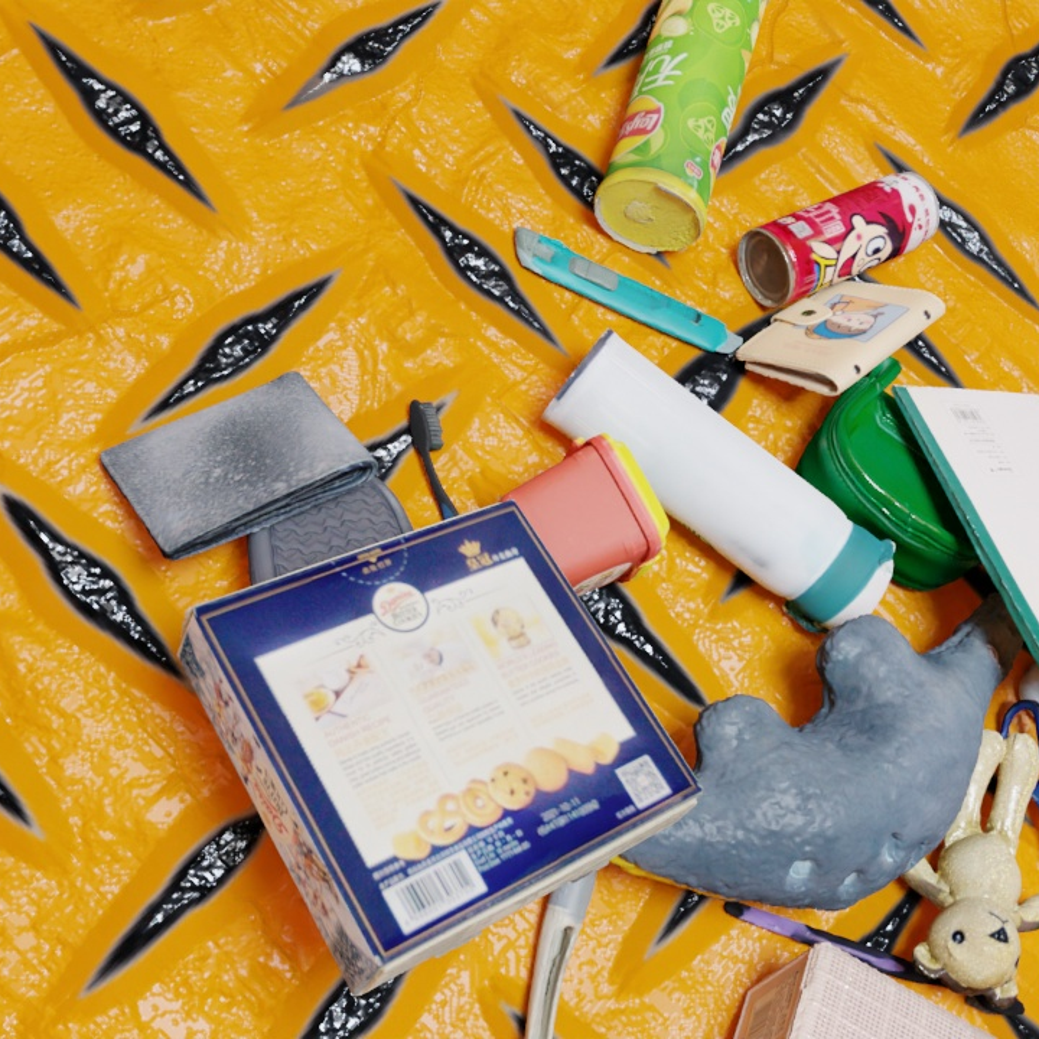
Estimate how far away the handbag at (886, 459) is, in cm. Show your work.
Edges: (846, 390), (928, 591)
Actual span across the view ~ 13.5 cm
Span in the image = sqrt((928 - 846)**2 + (591 - 390)**2) = 217 px
Focal length ~ 1320 px
Depth = focal length * actual span / span in the image = 1320 * 13.5 / 217 = 82.1 cm
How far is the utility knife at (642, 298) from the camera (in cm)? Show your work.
Edges: (513, 240), (735, 349)
Actual span across the view ~ 15.6 cm
Span in the image = sqrt((735 - 513)**2 + (349 - 240)**2) = 247 px
Depth = focal length * actual span / span in the image = 1320 * 15.6 / 247 = 83.4 cm
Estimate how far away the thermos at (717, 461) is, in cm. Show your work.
Edges: (572, 374), (878, 606)
Actual span across the view ~ 22.6 cm
Span in the image = sqrt((878 - 572)**2 + (606 - 374)**2) = 384 px
Depth = focal length * actual span / span in the image = 1320 * 22.6 / 384 = 77.7 cm
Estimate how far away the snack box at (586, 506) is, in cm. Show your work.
Edges: (556, 464), (632, 576)
Actual span across the view ~ 7.5 cm
Span in the image = sqrt((632 - 556)**2 + (576 - 464)**2) = 135 px
Depth = focal length * actual span / span in the image = 1320 * 7.5 / 135 = 73.3 cm
